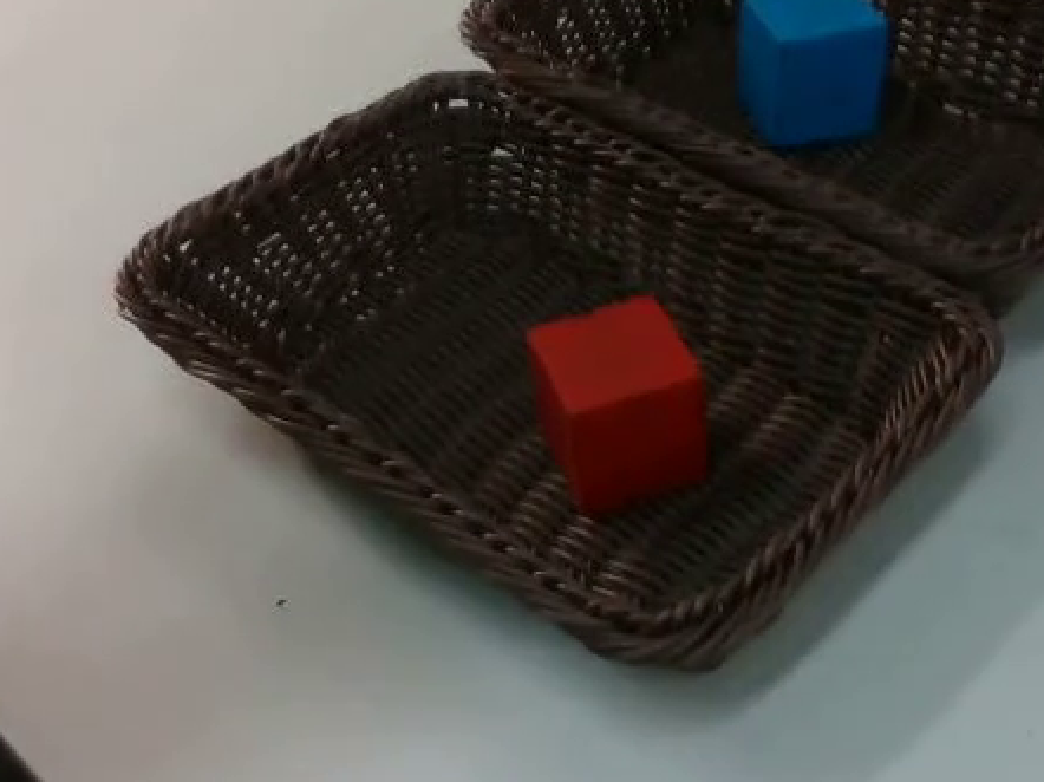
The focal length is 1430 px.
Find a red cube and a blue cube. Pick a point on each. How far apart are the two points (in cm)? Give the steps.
Red cube: at (615, 400), depth ≈ 47.4 cm
Blue cube: at (811, 57), depth ≈ 61.1 cm
Offset in the image plane ≈ 17.6 cm
Depth offset = 61.1 − 47.4 = 13.7 cm
Distance = √(offset in the image plane² + depth offset²) = √(17.6² + 13.7²) = 22.3 cm
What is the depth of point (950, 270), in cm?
51.3
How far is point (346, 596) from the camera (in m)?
0.504
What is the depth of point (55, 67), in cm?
74.7
